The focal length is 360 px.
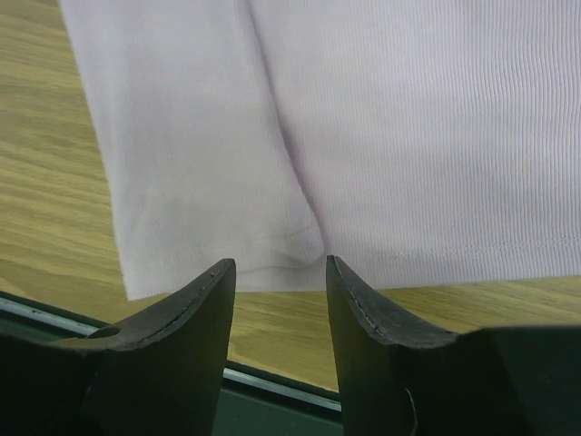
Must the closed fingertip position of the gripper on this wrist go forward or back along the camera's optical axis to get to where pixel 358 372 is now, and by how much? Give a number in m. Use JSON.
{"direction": "back", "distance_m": 0.066}

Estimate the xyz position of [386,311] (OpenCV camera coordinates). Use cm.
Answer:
(2.3, 2.3, 8.9)

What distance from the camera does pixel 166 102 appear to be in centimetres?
18.5

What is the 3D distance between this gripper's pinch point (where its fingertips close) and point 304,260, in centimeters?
4.6

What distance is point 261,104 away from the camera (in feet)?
0.580

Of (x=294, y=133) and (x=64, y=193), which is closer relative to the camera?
(x=294, y=133)

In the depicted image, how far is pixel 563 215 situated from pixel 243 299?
167 mm

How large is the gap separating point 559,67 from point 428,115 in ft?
0.183

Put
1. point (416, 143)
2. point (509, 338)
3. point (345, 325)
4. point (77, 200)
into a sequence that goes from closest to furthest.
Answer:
1. point (509, 338)
2. point (345, 325)
3. point (416, 143)
4. point (77, 200)

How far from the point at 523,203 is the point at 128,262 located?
8.40 inches

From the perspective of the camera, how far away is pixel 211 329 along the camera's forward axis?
0.106m

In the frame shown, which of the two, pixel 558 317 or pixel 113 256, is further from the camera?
pixel 113 256

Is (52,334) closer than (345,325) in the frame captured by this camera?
No

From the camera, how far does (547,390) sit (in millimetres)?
30

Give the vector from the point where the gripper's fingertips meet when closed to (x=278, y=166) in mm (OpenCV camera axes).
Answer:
(-2, -47, 34)

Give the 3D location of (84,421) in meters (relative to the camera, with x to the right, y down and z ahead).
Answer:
(-0.029, 0.028, 0.050)

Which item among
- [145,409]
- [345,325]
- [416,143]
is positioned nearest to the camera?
[145,409]

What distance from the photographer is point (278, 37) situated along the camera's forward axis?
6.61 inches

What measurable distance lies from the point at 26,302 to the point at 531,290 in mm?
301

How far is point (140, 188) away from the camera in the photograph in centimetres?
19.9

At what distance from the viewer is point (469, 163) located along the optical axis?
0.550 feet

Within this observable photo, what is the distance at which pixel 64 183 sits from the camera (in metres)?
0.207

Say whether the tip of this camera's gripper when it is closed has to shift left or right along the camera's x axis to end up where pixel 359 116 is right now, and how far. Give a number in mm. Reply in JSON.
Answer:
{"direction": "right", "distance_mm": 37}

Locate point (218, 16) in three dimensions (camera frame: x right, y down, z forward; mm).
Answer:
(-35, -97, 170)

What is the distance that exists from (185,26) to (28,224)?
0.506 feet

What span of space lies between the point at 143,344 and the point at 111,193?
0.164 metres

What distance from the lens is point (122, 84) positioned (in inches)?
7.33
